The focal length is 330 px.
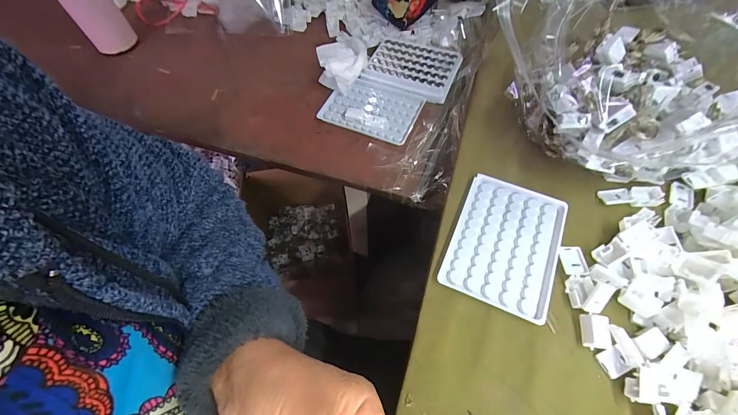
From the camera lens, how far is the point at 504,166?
0.373 m

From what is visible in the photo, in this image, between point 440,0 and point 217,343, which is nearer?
point 217,343

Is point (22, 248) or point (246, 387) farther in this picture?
point (246, 387)

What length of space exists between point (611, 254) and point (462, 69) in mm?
300

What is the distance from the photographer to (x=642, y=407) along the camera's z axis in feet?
0.811

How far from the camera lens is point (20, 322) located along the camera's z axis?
0.151 meters

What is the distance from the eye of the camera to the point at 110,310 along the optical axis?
179mm

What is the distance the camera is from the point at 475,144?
0.383 m

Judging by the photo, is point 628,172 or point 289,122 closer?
point 628,172

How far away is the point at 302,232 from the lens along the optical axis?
3.498ft

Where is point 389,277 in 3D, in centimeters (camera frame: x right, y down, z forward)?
(5.1, 17.6, 83.4)

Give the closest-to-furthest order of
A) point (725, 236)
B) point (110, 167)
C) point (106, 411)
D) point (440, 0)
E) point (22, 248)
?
point (22, 248) → point (106, 411) → point (110, 167) → point (725, 236) → point (440, 0)

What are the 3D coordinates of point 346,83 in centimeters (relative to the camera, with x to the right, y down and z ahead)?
(-3.1, -17.1, 45.8)

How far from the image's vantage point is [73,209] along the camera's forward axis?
0.191 metres

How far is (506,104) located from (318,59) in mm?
256

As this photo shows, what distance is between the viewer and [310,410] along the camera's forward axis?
17.9 centimetres

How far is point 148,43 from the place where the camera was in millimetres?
552

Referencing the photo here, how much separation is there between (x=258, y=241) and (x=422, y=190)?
198mm

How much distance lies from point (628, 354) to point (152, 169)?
1.311 ft

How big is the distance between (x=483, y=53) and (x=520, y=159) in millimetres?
168

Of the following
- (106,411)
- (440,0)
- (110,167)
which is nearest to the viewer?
(106,411)

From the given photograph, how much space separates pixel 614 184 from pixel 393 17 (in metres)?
0.380

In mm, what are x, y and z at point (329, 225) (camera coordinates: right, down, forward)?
(-127, 59, 1075)
